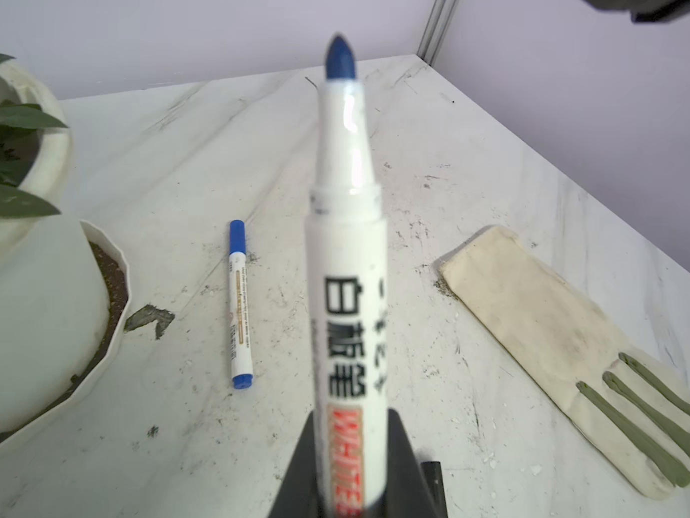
Given the point at x=18, y=292 and the white pen @ x=347, y=276, the farther one from the lens is the point at x=18, y=292.
Seen from the camera, the point at x=215, y=408 lies at a depth of 23.5 cm.
Measured point to point, the point at x=473, y=142 and the point at x=149, y=360 are 48.5 cm apart.
From the viewpoint of this photo, the point at x=497, y=19 is 56.7 cm away.
The picture puts the point at x=150, y=240 at a depth of 29.2 cm.
